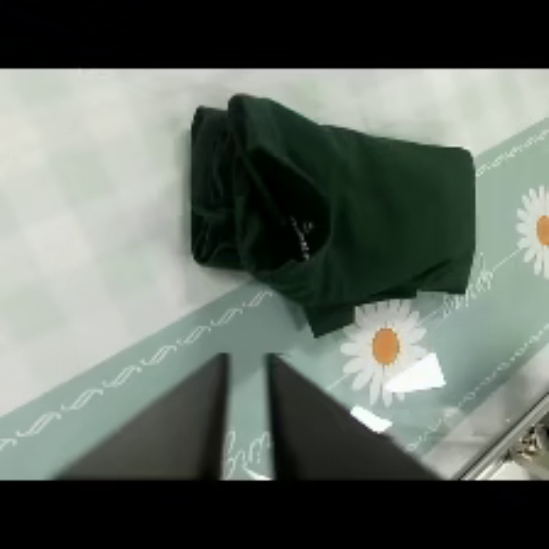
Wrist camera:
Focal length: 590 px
- What's the distance between the surface at (69,192) and the surface at (219,180)?
- Straight line: 11.5 cm.
- Do you think the surface at (528,336) or the surface at (219,180) is closer to the camera?
- the surface at (219,180)
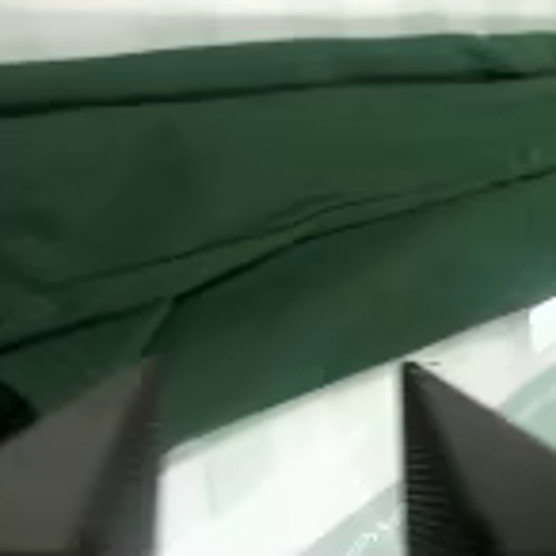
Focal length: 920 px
- What's the distance between the surface at (523,51) and the surface at (428,66)?
- Straight line: 8.1 cm.
- Do you think the surface at (523,51) or the surface at (310,363) is closer to the camera?
- the surface at (310,363)
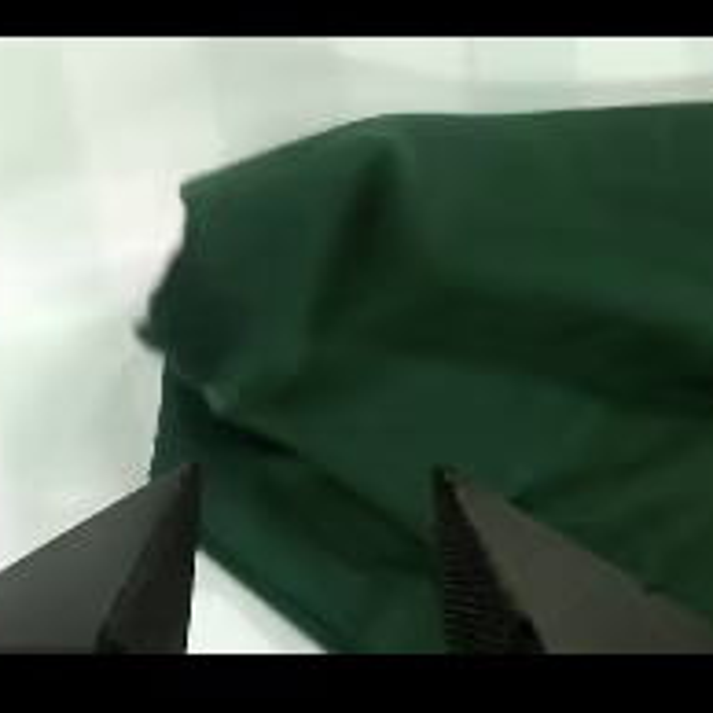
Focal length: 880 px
- What's the distance between the surface at (611,185) and the surface at (560,288)?
- Straight line: 3.9 cm.
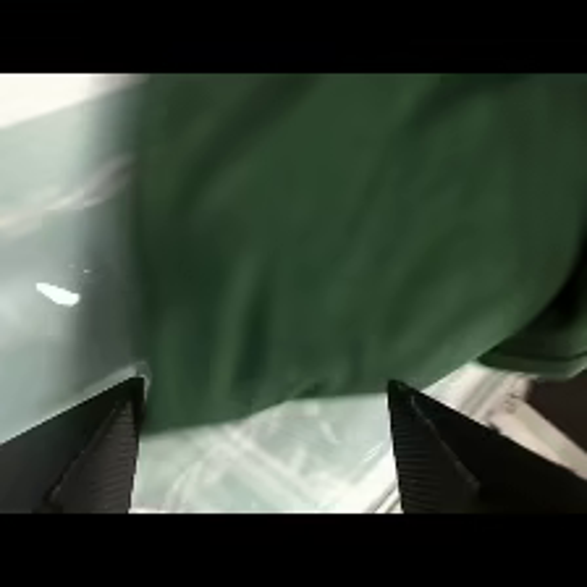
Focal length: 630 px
- What's the distance between the surface at (213,184) and the surface at (61,218)?
- Straight line: 4.5 cm.
